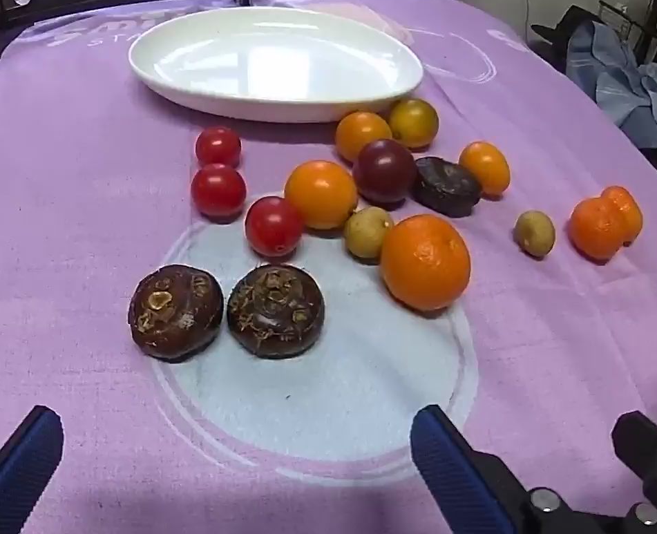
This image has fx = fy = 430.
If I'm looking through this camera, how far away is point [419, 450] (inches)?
Somewhere near 4.3 inches.

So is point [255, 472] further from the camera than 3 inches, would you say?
Yes.

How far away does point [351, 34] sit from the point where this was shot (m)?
Depth: 0.410 meters.

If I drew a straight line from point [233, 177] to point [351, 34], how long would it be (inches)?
~11.3 inches

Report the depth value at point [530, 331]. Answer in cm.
Depth: 21.3 centimeters.

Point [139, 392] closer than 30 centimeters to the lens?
Yes.

